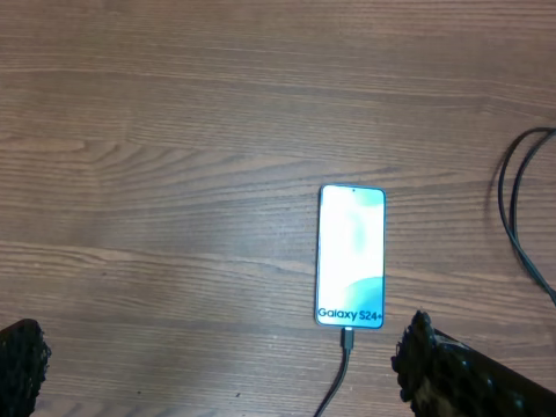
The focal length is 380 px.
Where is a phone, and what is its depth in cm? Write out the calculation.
Pixel: (350, 272)
Edges: (349, 326), (354, 186)
Span in pixels = sqrt((354 - 349)**2 + (326 - 186)**2) = 140 px
Actual span ~ 15.7 cm
Depth = focal length * actual span / span in pixels = 380 * 15.7 / 140 = 42.6 cm
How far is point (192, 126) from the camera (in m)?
0.448
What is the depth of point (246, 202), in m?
0.435
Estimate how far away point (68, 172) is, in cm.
43.2
